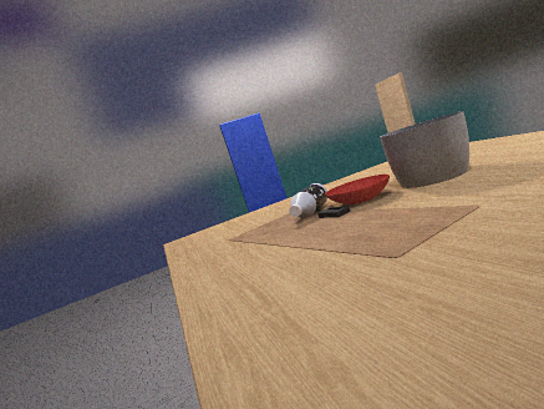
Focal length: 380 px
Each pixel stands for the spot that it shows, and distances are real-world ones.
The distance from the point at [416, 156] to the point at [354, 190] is 22 cm.
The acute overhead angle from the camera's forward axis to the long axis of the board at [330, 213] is 28 deg.
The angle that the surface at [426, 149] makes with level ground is 86 deg.
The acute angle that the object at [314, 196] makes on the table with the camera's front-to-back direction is 29 deg.
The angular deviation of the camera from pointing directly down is 82 deg.
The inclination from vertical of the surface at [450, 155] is 9 deg.
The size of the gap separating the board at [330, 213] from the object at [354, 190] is 2 cm.
